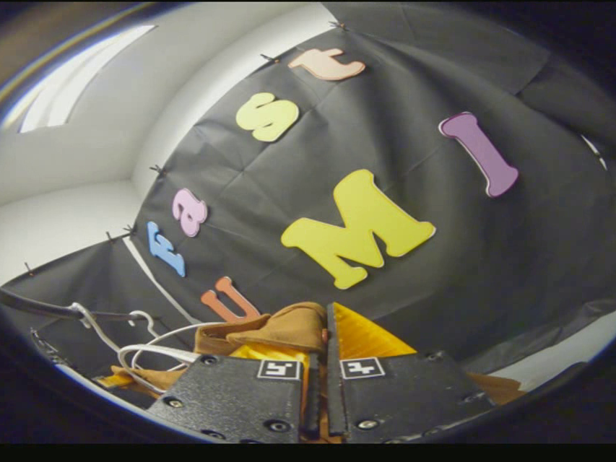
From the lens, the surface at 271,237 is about 64 centimetres away.
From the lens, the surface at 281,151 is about 52 centimetres away.
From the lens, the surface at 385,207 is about 48 centimetres away.
